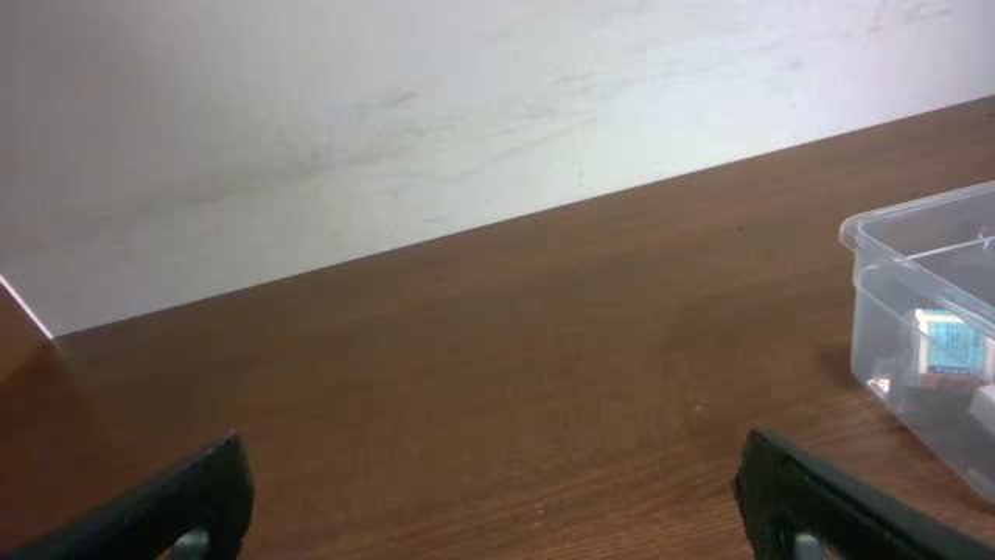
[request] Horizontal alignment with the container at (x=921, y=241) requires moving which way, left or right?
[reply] My answer: right.
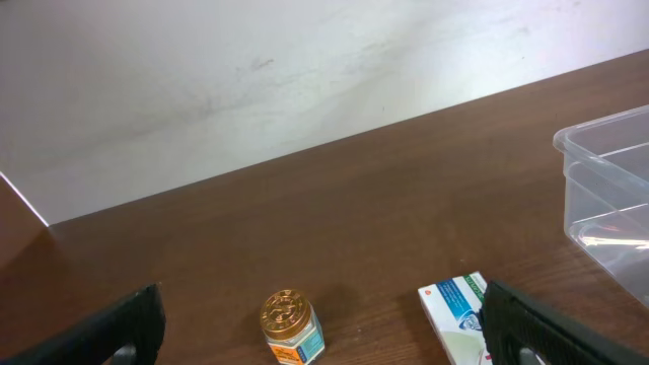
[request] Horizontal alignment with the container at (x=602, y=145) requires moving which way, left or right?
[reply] My answer: right.
